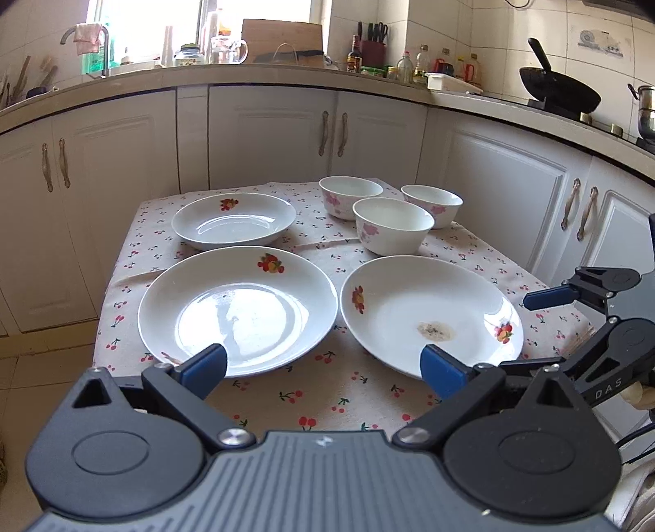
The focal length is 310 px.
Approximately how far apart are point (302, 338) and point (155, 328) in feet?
0.417

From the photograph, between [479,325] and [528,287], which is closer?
[479,325]

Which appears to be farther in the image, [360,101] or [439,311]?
[360,101]

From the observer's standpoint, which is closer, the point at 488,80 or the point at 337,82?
the point at 337,82

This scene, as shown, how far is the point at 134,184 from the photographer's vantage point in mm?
696

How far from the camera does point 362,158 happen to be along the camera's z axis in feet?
3.173

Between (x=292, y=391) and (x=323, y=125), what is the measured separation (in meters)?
0.834

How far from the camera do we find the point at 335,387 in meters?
0.226

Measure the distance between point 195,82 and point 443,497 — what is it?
0.830 metres

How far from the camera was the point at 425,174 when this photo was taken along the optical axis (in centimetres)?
106.1

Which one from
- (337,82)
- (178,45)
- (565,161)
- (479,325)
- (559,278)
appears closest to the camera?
(479,325)

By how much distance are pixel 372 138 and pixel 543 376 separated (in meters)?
0.992

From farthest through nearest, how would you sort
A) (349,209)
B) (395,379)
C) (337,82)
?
(337,82), (349,209), (395,379)

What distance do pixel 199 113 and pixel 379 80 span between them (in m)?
0.535

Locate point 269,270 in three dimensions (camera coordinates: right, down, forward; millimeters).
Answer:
(-60, -5, 330)

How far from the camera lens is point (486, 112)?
69.8 centimetres

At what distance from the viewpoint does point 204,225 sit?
442mm

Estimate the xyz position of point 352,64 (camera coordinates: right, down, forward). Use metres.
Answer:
(0.124, -0.937, 1.123)

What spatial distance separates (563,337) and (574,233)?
0.500 meters

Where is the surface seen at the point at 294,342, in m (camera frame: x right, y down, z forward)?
(-0.025, 0.057, 0.255)

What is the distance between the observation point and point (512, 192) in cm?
74.7

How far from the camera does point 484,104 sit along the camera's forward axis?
2.278 ft

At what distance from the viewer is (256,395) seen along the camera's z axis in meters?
0.213
